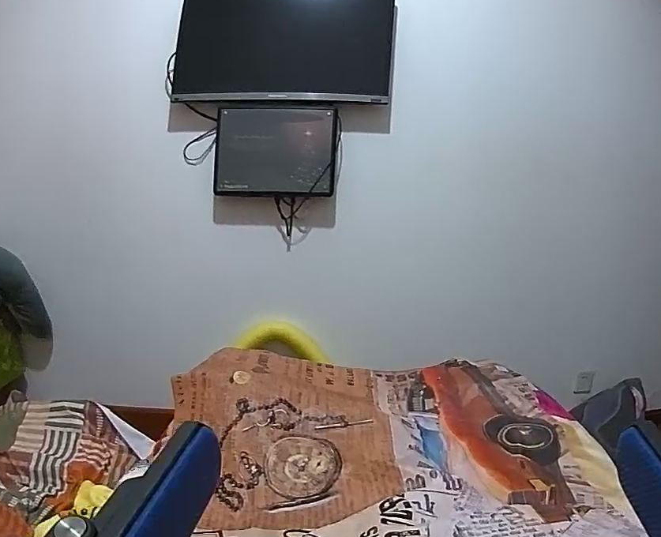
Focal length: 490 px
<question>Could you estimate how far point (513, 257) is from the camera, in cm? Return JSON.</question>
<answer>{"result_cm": 165.5}</answer>
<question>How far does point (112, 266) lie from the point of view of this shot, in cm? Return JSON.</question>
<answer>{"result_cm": 160.8}</answer>
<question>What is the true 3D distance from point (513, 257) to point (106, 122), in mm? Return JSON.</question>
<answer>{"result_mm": 1542}</answer>
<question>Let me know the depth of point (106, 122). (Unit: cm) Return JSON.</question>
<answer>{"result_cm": 154.0}</answer>
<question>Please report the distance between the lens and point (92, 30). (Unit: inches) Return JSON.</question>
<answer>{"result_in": 58.6}</answer>
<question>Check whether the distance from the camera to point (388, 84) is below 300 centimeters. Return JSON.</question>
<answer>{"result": true}</answer>
